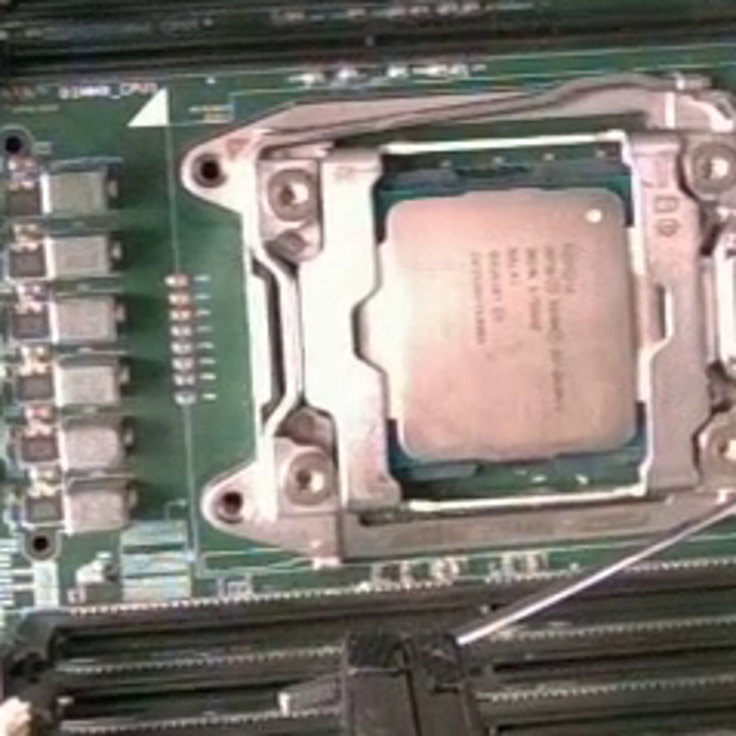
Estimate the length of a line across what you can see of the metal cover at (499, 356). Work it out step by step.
Actual size ≈ 7.6 cm
Edges: (480, 96), (514, 547)
Size in the image = √((514 - 480)² + (547 - 96)²) = 452 px
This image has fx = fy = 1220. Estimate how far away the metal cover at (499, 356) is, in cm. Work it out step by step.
Depth = focal length · actual size / size in the image = 1220 · 7.6 / 452 = 20.5 cm
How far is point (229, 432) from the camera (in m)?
0.203
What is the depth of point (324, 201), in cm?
19.7
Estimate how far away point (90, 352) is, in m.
0.199
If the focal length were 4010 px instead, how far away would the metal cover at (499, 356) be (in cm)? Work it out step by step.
Depth = focal length · actual size / size in the image = 4010 · 7.6 / 452 = 67.4 cm
